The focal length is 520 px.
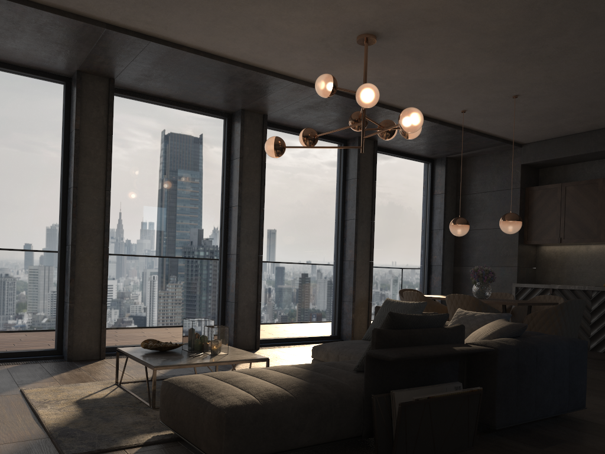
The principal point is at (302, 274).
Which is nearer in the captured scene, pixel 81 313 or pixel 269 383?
pixel 269 383

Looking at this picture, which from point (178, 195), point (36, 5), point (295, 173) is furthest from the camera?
point (295, 173)

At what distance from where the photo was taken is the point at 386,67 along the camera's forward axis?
5163 mm

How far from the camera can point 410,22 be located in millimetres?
4224

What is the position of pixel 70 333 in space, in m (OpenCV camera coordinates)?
(-2.40, 0.61, 5.40)

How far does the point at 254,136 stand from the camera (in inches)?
261

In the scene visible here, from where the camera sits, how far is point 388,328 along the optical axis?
10.3ft

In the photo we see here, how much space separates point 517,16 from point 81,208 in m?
4.43

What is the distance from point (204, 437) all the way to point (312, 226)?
5188 millimetres

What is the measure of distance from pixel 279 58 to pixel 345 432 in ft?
12.1

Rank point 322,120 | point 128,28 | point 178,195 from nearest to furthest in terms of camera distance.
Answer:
point 128,28 → point 178,195 → point 322,120

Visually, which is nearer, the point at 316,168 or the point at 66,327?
the point at 66,327

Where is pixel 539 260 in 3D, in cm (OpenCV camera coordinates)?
(369, -22, 812)

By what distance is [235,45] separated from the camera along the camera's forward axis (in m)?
4.78

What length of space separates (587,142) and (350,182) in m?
3.26

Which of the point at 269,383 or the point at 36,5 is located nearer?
the point at 269,383

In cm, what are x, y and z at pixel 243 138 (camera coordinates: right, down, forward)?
(-73, -170, 650)

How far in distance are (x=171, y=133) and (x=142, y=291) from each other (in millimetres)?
1924

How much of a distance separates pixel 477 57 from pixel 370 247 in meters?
3.39

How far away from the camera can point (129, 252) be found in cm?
602

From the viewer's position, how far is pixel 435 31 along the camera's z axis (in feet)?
14.3

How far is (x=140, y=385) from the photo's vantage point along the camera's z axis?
14.2ft

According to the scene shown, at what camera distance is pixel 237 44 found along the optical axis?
15.6ft
